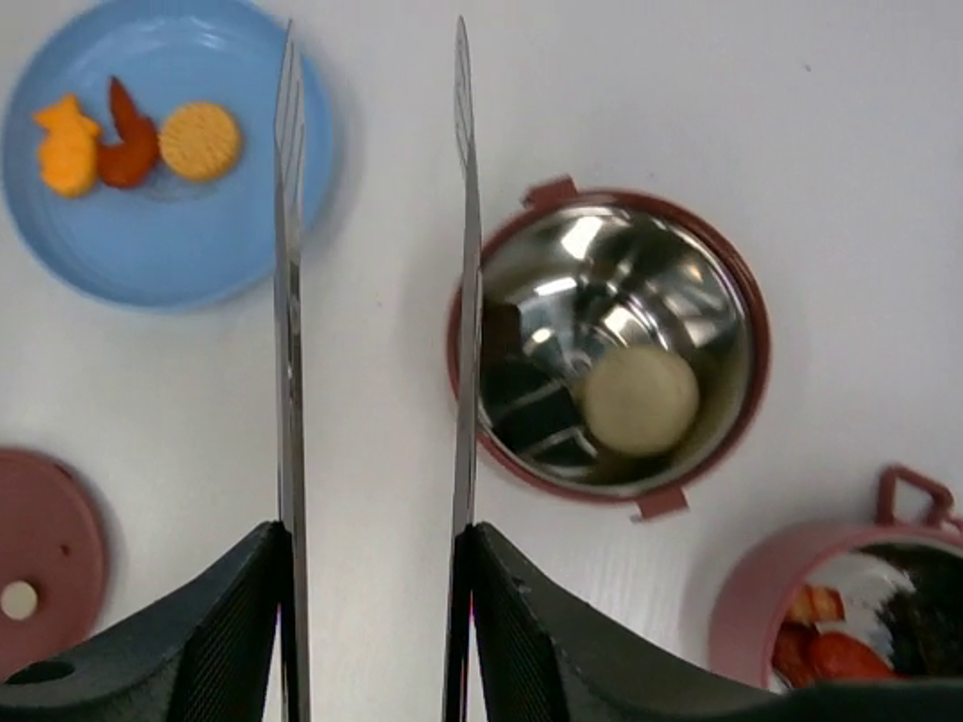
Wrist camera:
Width of the food at pixel 201,142 please. Measure in cm. Leave out the unit.

5

distance from camera to the blue plate, in cm? Leave out the unit.

42

depth from camera for the food at pixel 201,142
Measure in cm. Leave out the unit.

42

